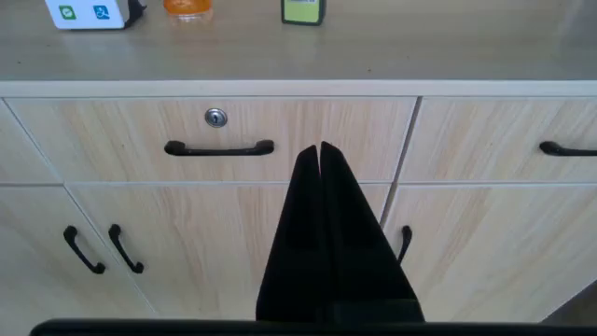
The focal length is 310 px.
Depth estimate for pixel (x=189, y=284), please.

Pixel (x=189, y=284) is at a depth of 45.2 centimetres.

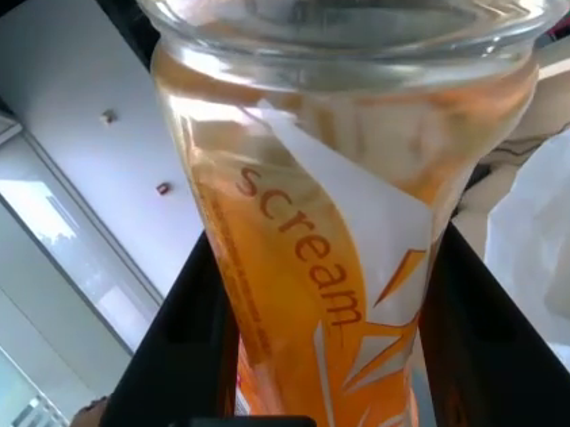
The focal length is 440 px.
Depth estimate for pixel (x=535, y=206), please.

Pixel (x=535, y=206) is at a depth of 46.6 centimetres.

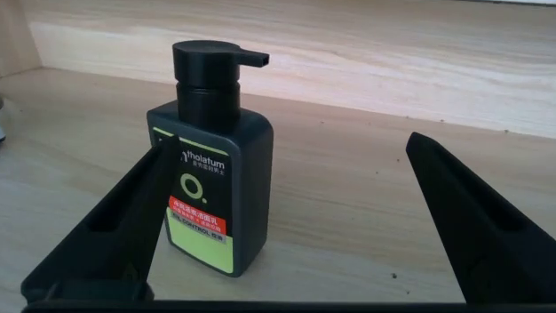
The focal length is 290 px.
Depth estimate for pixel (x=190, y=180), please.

Pixel (x=190, y=180) is at a depth of 16.9 centimetres.

